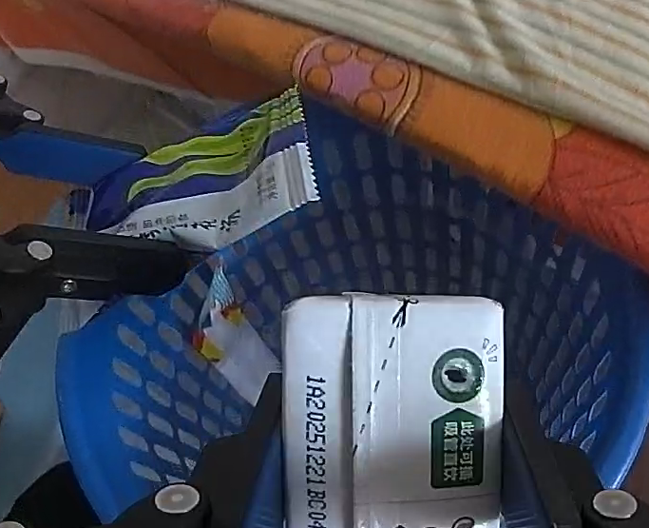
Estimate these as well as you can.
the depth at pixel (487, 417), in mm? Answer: 98
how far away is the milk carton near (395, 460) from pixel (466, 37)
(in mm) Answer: 163
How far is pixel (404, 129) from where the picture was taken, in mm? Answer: 198
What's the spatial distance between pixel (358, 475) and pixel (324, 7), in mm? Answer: 194
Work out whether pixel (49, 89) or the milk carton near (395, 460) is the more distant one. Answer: pixel (49, 89)
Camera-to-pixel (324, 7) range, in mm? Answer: 228
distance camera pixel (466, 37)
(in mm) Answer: 202
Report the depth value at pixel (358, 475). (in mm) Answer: 98
